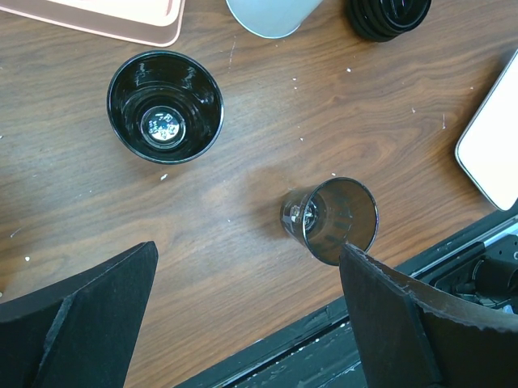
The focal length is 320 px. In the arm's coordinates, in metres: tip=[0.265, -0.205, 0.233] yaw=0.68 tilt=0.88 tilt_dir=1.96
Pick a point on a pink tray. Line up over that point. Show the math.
Pink tray: at (146, 22)
Spot straight below the gripper: (191, 215)
Offset right in the picture ~ -0.047 m
Offset up in the picture ~ 0.188 m
Picture right, in the arm's axes = (cos(yaw), sin(yaw)) = (cos(0.68), sin(0.68)) = (0.778, 0.629)
Picture up, in the arm's axes = (-sin(yaw), cos(yaw)) = (-0.629, 0.778)
Move = offset right * picture right + offset up * picture up = -0.047 * (0.778, 0.629) + 0.188 * (-0.629, 0.778) = (-0.155, 0.117) m
Goal = tip + move = (0.265, -0.205) + (-0.155, 0.117) = (0.110, -0.088) m
Length of the move = sqrt((-0.155)**2 + 0.117**2) = 0.194 m
Lined up before moving (within 0.02 m)? 0.194 >= 0.02, so no
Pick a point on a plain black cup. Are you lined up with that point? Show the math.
Plain black cup: at (164, 97)
Spot straight below the gripper: (191, 215)
Offset right in the picture ~ -0.029 m
Offset up in the picture ~ 0.121 m
Picture right, in the arm's axes = (cos(yaw), sin(yaw)) = (cos(0.68), sin(0.68)) = (0.778, 0.629)
Picture up, in the arm's axes = (-sin(yaw), cos(yaw)) = (-0.629, 0.778)
Move = offset right * picture right + offset up * picture up = -0.029 * (0.778, 0.629) + 0.121 * (-0.629, 0.778) = (-0.099, 0.076) m
Goal = tip + move = (0.265, -0.205) + (-0.099, 0.076) = (0.166, -0.129) m
Length of the move = sqrt((-0.099)**2 + 0.076**2) = 0.125 m
Lined up (within 0.02 m)? 0.125 >= 0.02, so no
